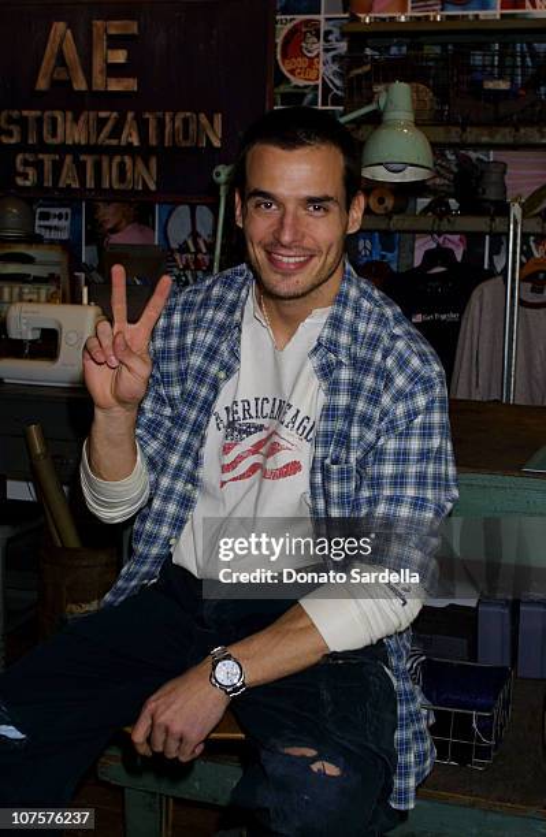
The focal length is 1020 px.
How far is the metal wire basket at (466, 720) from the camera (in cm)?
234.4
